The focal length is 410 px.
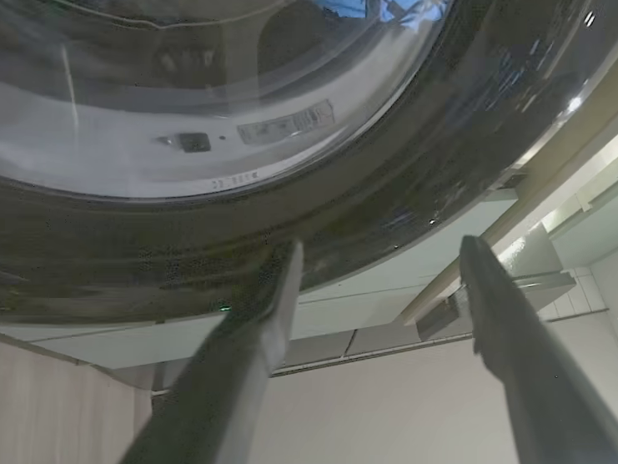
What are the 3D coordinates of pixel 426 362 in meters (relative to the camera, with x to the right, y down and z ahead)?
(0.529, 0.595, 1.838)

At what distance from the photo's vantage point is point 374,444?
171.2 centimetres

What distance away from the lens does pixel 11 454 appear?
101.6 centimetres

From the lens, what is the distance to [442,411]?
5.739 ft

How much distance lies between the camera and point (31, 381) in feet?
3.658

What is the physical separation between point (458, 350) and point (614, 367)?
79.3 centimetres

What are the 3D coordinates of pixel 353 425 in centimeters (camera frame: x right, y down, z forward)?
(18.5, 79.8, 174.5)

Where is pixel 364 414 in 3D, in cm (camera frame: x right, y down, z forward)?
(23.6, 76.5, 176.0)

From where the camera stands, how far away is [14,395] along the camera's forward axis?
1.044m

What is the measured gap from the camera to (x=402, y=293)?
0.931 m

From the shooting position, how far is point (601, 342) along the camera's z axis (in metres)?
1.834

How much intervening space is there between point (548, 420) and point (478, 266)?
3.8cm

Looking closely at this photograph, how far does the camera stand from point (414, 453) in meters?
1.686

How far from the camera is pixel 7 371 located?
102.3cm

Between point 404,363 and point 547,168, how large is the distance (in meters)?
1.537
